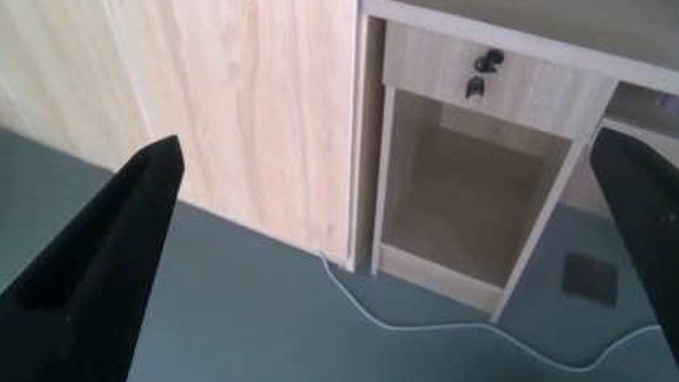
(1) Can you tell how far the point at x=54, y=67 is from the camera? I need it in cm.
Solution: about 99.7 cm
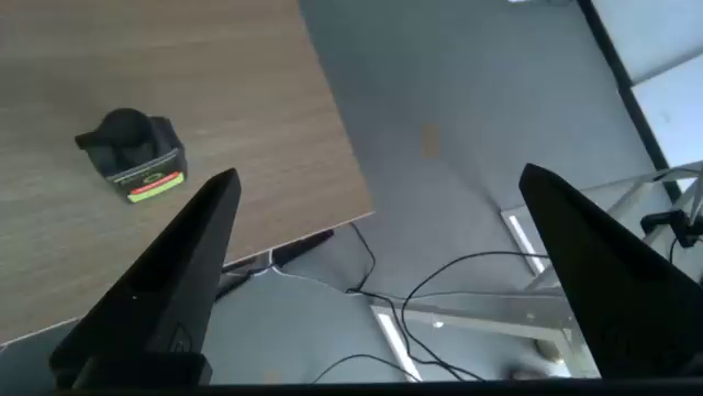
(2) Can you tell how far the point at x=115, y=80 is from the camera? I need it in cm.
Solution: about 35.4 cm
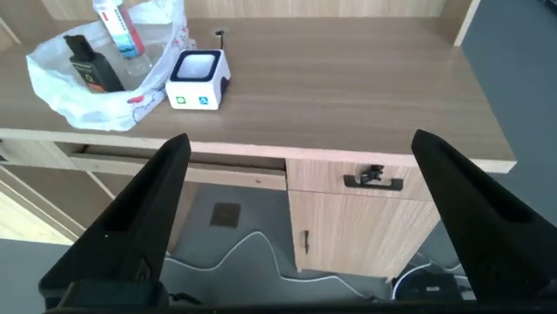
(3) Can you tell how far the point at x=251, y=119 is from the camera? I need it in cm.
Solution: about 50.6 cm
